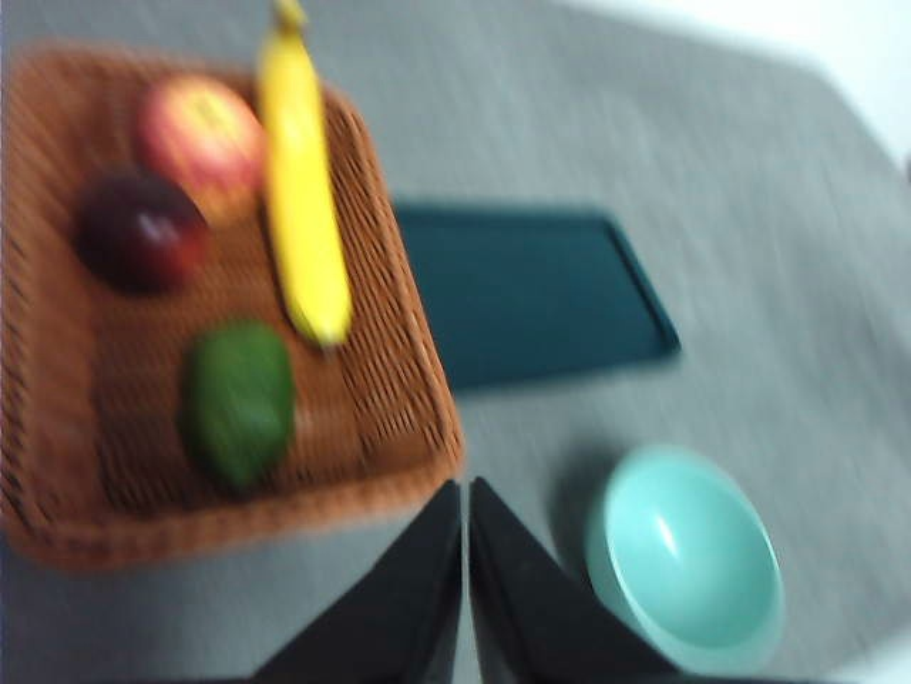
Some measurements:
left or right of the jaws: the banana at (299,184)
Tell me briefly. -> Hmm, left.
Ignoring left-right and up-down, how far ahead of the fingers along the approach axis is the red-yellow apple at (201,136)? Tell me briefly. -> Approximately 10.1 in.
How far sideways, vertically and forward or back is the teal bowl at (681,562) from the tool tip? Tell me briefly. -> Move 5.4 in right, 8.2 in down and 9.4 in forward.
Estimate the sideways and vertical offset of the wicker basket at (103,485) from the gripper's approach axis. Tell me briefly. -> Move 6.7 in left and 3.9 in down.
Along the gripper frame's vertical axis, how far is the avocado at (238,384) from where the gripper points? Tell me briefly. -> It's 2.1 in down in the gripper's frame.
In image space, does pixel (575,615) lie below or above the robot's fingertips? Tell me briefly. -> In the picture, pixel (575,615) is below the robot's fingertips.
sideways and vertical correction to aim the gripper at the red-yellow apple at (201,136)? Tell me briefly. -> Adjust 5.6 in left and 2.1 in up.
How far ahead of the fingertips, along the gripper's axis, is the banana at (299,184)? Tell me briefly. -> It's 11.3 in.
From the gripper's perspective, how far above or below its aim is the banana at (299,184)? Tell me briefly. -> You need 1.0 in up.
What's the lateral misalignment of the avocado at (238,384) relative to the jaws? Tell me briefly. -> Maybe 4.2 in left.
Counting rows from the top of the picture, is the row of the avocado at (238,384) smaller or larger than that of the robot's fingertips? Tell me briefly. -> The row number is smaller for the avocado at (238,384).
